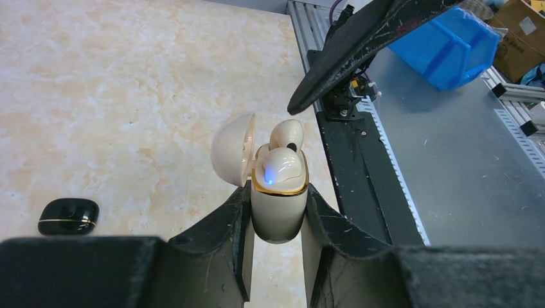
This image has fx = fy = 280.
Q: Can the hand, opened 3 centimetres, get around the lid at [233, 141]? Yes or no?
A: Yes.
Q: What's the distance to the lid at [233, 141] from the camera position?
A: 11 centimetres or so.
